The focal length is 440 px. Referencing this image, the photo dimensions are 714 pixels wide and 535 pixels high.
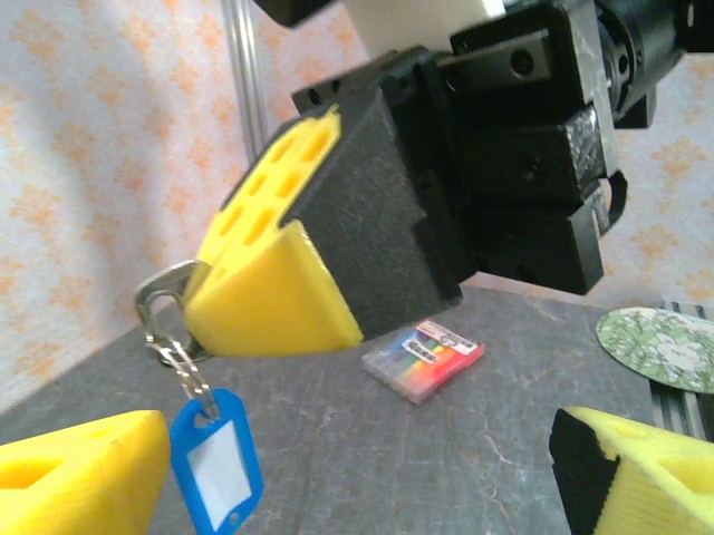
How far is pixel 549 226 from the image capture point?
0.105 metres

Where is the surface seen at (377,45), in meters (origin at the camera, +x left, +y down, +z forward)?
(-0.008, -0.070, 0.136)

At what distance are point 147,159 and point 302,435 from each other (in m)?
0.480

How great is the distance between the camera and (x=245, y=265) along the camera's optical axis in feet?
0.308

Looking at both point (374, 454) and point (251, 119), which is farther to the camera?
point (251, 119)

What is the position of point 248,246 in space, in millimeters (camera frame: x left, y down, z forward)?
(23, -5, 99)

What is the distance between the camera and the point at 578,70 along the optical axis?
9.0cm

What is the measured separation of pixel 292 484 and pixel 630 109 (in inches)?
16.18

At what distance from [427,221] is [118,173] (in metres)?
0.650

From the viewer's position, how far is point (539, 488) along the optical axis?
40.6 cm

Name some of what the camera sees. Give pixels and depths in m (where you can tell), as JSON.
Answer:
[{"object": "keyring", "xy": [218, 461]}, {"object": "key", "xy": [169, 292], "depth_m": 0.103}]

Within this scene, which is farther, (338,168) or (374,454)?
(374,454)

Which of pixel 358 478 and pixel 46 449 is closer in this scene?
pixel 46 449

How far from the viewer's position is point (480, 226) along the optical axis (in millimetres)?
122

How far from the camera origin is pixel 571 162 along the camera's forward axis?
95 millimetres

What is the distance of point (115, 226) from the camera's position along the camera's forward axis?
64.4 cm

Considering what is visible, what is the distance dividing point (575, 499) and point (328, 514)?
0.365 m

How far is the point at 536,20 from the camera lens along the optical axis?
0.093 meters
